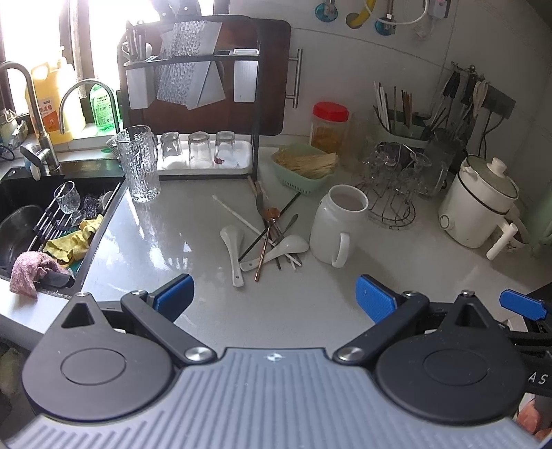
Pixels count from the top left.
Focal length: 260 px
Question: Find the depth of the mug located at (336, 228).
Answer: 0.403 metres

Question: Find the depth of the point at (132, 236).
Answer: 0.458 metres

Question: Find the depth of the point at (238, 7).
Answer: 0.458 metres

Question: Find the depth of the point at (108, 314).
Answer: 0.077 metres

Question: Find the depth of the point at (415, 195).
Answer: 0.655 metres

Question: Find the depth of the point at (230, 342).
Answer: 0.340 metres

